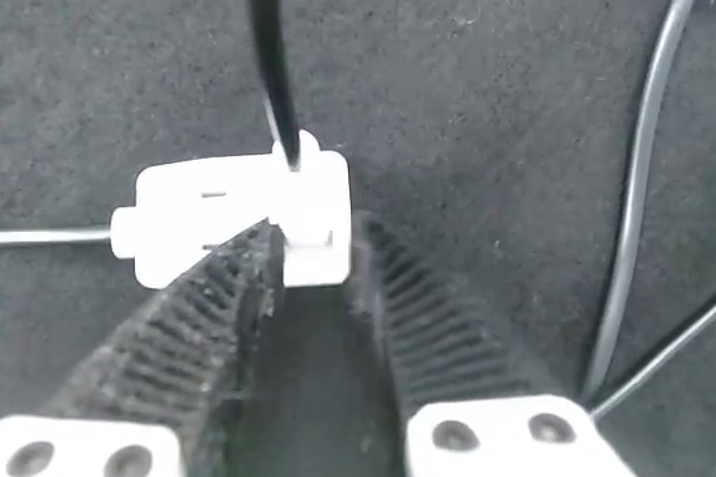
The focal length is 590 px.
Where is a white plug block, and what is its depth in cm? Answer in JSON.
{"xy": [195, 203], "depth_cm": 13.7}
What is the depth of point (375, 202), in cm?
15.4
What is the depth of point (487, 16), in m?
0.15
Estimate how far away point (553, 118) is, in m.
0.15
